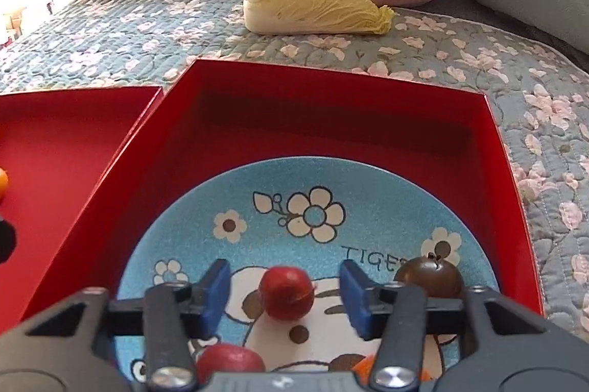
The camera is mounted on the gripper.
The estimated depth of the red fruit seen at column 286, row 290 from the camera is 0.174 m.
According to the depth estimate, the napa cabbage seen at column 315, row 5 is 0.452 m from the camera.
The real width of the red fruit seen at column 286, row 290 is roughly 0.028 m.
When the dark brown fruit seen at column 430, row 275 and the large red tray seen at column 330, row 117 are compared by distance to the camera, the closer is the dark brown fruit.
